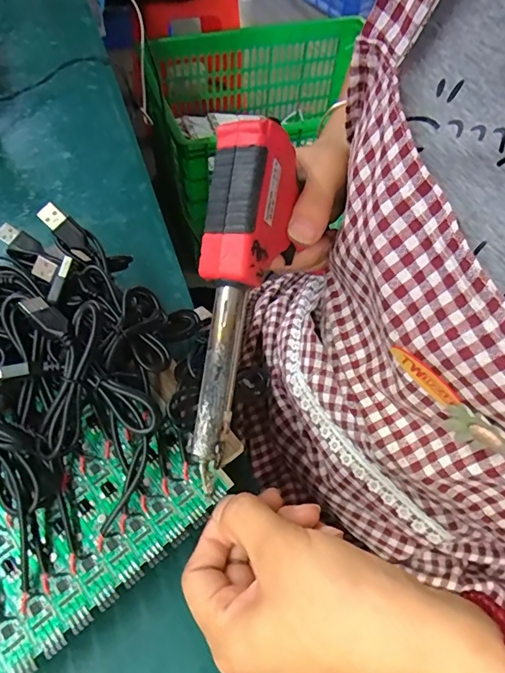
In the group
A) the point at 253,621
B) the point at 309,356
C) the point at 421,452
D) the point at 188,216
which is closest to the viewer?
the point at 253,621

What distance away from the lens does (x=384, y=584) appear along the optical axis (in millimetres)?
173

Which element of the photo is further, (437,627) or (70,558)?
(70,558)

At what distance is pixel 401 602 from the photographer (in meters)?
0.167

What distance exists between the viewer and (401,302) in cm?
22.0

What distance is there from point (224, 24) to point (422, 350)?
1.540 meters

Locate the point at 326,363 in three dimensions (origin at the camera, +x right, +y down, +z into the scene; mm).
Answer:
(57, 21, 353)

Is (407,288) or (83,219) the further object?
(83,219)

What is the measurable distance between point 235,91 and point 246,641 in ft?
4.811

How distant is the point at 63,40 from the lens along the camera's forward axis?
558 mm

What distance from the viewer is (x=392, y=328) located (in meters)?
0.229

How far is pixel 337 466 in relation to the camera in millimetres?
340

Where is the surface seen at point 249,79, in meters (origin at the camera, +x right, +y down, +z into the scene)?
(-0.009, -0.761, 1.358)

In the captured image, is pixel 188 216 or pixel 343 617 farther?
pixel 188 216

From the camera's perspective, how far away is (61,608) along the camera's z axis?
0.210 meters

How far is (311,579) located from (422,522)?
6.62 inches

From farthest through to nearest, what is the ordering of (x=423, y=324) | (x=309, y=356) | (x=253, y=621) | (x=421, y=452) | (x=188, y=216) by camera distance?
1. (x=188, y=216)
2. (x=309, y=356)
3. (x=421, y=452)
4. (x=423, y=324)
5. (x=253, y=621)

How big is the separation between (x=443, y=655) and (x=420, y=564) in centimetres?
21.0

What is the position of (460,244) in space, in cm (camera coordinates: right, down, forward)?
(8.4, -3.8, 18.6)

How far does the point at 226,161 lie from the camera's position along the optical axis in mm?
224

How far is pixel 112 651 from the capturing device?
8.86 inches

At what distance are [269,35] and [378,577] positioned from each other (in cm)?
146.1

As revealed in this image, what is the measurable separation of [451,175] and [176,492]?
0.666 ft
